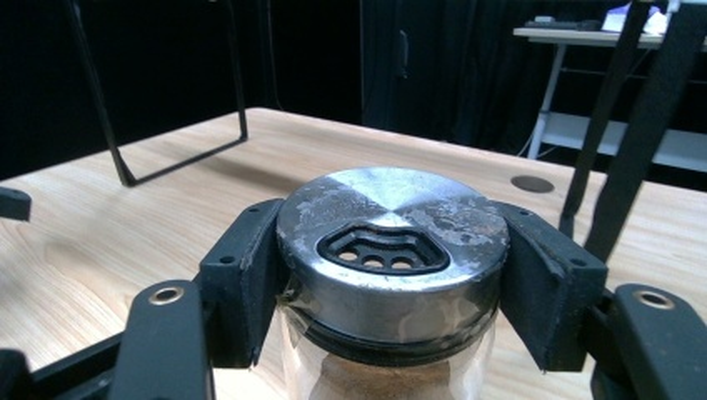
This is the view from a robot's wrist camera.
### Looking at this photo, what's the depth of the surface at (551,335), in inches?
2.8 in

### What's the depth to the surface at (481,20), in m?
1.879 m

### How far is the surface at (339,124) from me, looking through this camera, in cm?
64.5 cm

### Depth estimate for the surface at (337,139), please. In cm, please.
57.6 cm

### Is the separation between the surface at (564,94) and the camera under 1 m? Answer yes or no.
no

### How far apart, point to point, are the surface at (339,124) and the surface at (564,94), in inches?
57.7 in

